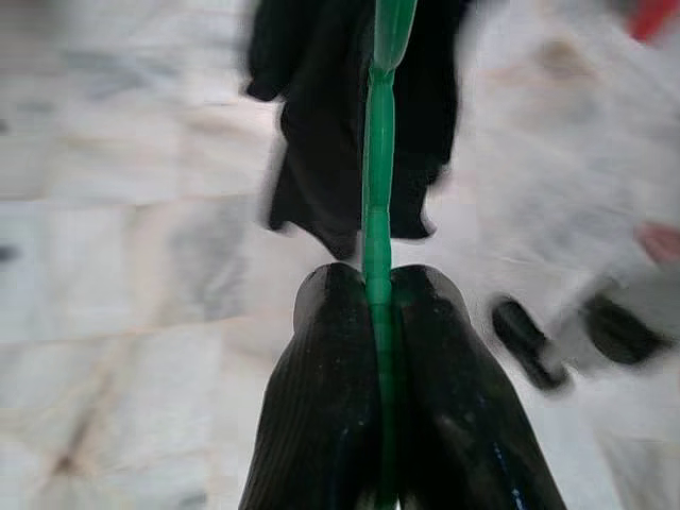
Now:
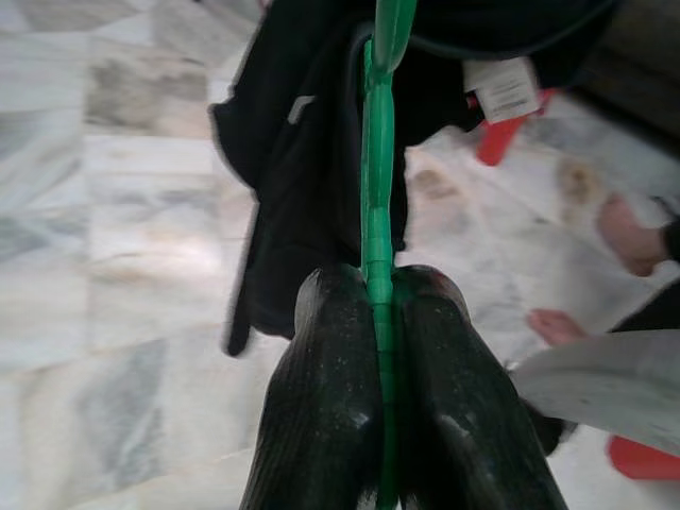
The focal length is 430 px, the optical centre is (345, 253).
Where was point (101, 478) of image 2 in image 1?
[192, 308]
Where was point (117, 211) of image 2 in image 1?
[211, 56]
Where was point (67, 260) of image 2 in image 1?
[163, 103]
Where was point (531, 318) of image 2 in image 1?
[640, 231]
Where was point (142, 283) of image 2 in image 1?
[233, 135]
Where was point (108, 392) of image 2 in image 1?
[198, 235]
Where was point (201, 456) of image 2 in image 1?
[277, 306]
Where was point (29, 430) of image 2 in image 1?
[133, 257]
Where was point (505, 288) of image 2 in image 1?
[616, 192]
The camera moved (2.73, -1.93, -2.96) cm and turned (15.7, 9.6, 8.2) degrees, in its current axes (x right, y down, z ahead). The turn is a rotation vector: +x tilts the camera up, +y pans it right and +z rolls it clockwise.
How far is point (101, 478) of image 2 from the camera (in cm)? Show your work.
Match in image 1: (192, 308)
Lens distortion: small
With the camera's turn undone = (192, 308) rotated by (-15.7, -9.6, -8.2) degrees = (107, 477)
Parallax in x = 107 - 101 = 6 px, too small to triangulate
Depth ≈ 74.8 cm
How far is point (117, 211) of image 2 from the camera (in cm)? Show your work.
Match in image 1: (211, 56)
Lens distortion: small
With the camera's turn undone = (211, 56) rotated by (-15.7, -9.6, -8.2) degrees = (122, 202)
Parallax in y = 202 - 211 = -9 px, too small to triangulate
Depth ≈ 98.2 cm
